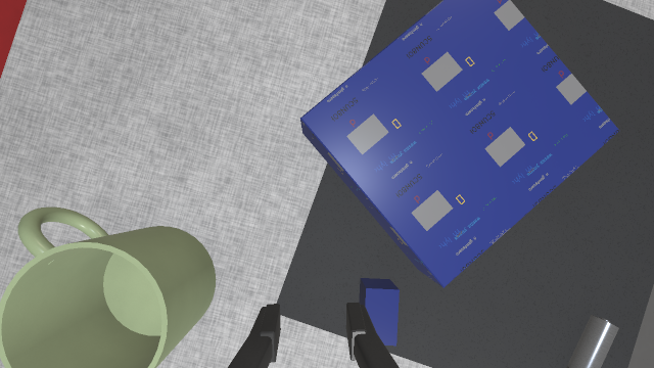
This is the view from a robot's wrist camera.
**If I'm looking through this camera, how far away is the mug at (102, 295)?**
It's roughly 0.248 m from the lens.

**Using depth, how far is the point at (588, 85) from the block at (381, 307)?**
That's roughly 0.262 m.

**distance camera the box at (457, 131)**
That's 0.214 m.

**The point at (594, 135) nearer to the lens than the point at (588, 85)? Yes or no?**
Yes

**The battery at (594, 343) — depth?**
The depth is 0.254 m.

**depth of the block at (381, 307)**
It's roughly 0.234 m from the lens.

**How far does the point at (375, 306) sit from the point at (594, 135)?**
About 0.194 m apart.

